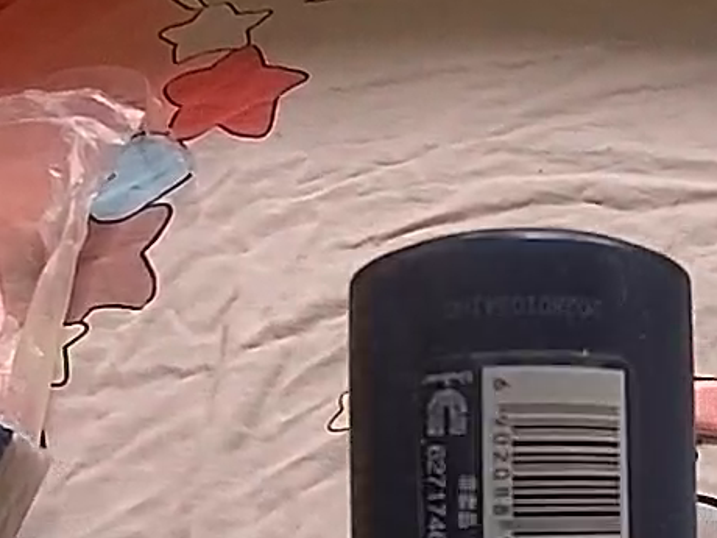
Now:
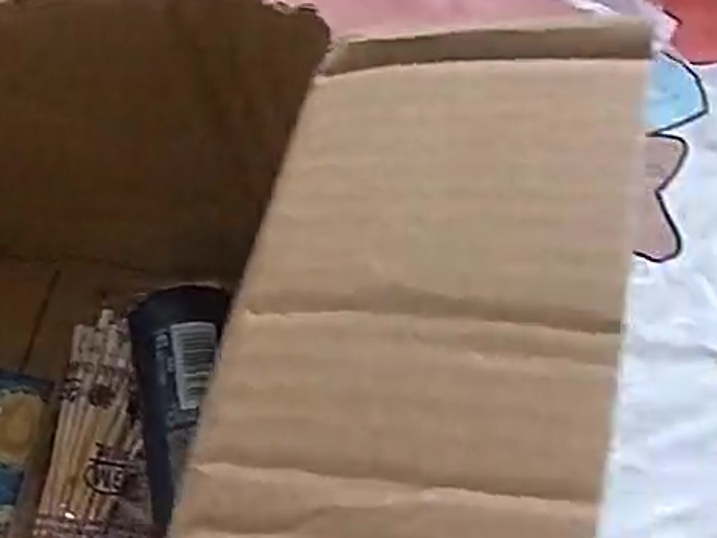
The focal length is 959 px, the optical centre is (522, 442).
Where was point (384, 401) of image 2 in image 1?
out of view
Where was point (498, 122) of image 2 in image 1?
out of view
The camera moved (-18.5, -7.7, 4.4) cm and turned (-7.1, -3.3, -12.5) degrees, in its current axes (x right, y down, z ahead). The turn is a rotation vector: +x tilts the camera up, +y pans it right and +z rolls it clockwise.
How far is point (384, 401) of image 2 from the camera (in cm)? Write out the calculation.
Match in image 1: out of view, so can't triangulate
Estimated depth ~ 17.2 cm
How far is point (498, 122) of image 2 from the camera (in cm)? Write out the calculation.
Match in image 1: out of view, so can't triangulate
Estimated depth ~ 18.9 cm
